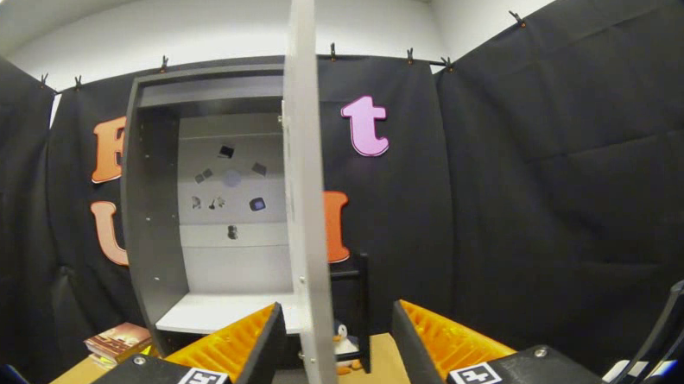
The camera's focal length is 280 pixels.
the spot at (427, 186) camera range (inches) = 42.7
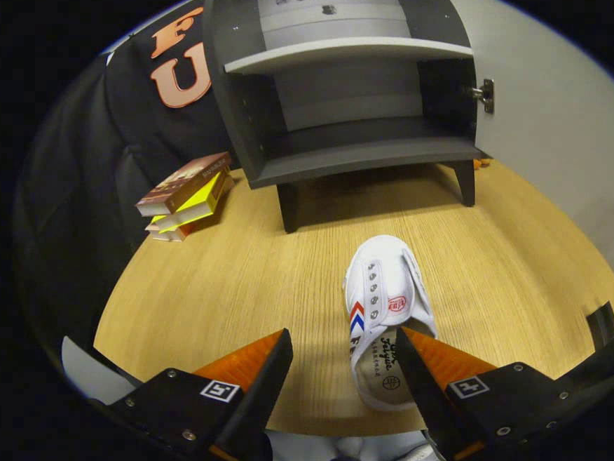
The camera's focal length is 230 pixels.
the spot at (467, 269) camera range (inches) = 9.5
